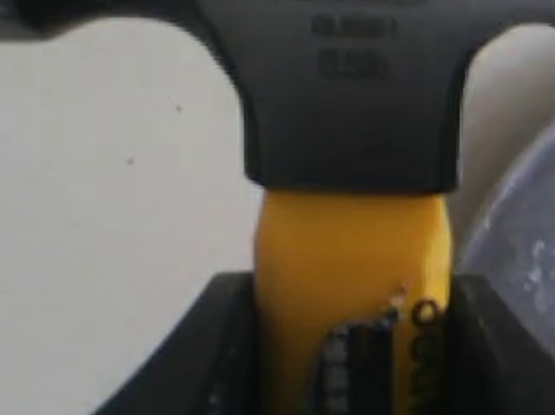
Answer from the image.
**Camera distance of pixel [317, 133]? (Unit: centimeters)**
8.8 cm

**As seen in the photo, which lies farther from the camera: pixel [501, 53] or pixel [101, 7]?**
pixel [501, 53]

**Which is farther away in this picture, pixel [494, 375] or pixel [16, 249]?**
pixel [16, 249]

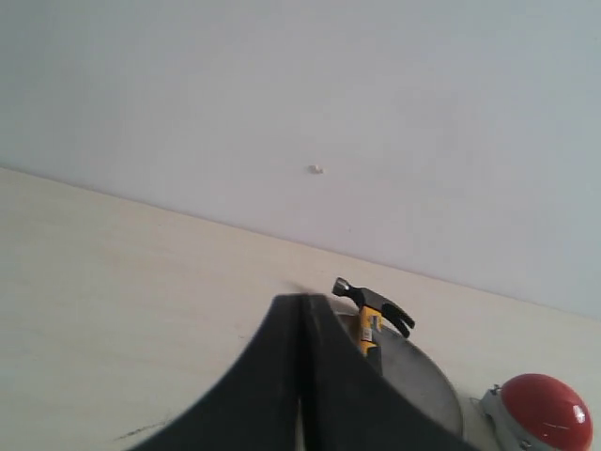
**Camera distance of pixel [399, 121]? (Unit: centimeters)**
64.5 cm

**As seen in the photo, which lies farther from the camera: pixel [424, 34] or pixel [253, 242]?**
pixel [253, 242]

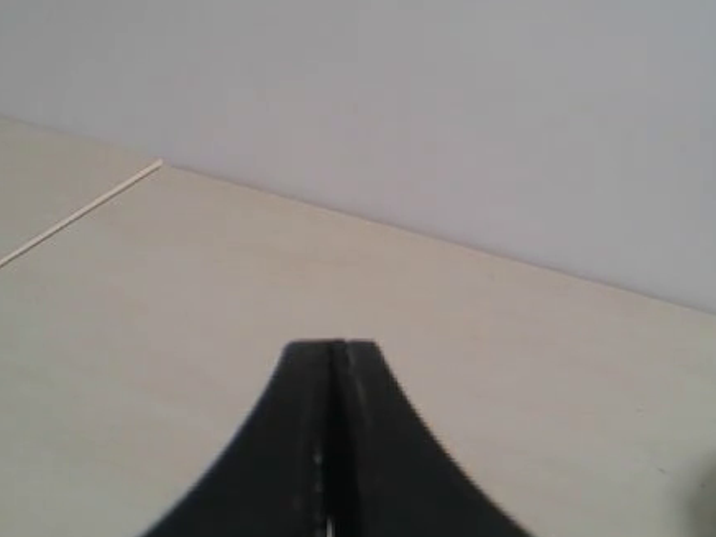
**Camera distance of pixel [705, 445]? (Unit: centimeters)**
51.6 cm

